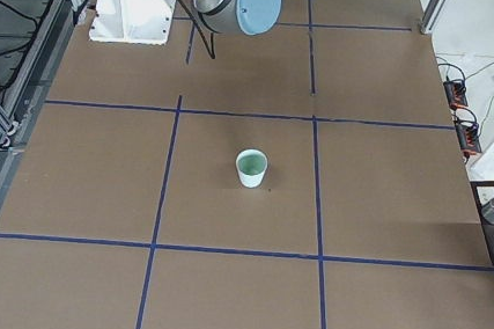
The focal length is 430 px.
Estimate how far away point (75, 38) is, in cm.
142.0
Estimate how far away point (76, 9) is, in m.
1.436
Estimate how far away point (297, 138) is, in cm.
119.7
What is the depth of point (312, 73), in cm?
133.8
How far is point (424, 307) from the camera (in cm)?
94.2
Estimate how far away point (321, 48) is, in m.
1.395
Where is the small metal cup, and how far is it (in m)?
(493, 211), 1.078 m
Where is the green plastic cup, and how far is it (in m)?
(251, 163), 1.122 m
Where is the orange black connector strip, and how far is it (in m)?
(467, 133), 1.280 m
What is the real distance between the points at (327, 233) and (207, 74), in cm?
60.0
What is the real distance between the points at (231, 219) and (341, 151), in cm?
36.4
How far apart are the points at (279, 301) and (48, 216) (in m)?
0.599
